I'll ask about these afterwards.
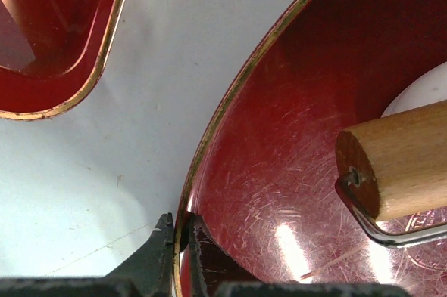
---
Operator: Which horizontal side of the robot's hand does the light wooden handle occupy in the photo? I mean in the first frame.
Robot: Right.
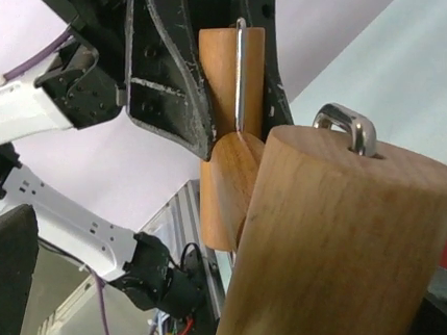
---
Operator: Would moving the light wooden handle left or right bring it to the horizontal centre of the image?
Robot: Left.
